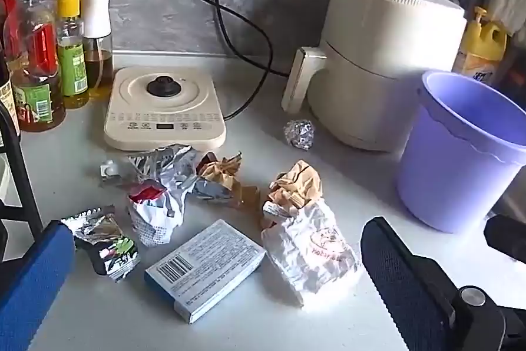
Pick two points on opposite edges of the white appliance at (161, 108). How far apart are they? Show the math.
Physical span ≈ 16.8 cm
Edges: (108, 108), (220, 108)
Span in the image = 220 - 108 = 112 px
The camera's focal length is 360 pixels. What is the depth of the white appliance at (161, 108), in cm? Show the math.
Distance = focal length * physical span / span in the image = 360 * 16.8 / 112 = 54.0 cm
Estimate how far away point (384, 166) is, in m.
0.52
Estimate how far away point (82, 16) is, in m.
0.53
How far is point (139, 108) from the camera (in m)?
0.53
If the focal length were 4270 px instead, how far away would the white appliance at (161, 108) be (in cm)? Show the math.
Distance = focal length * physical span / span in the image = 4270 * 16.8 / 112 = 640.5 cm
